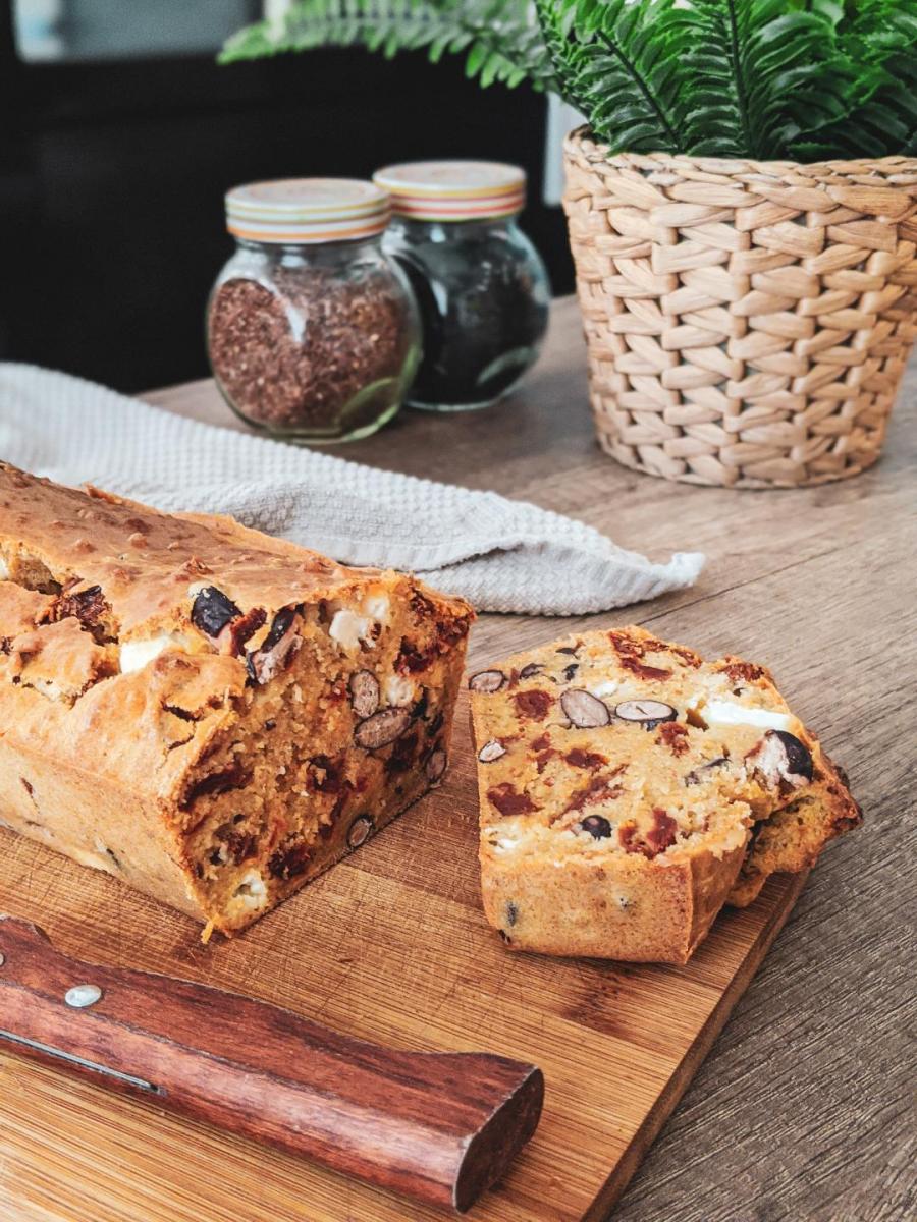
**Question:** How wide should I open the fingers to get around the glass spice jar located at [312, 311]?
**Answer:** About 8 centimeters

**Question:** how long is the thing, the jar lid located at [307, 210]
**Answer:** About 7 centimeters

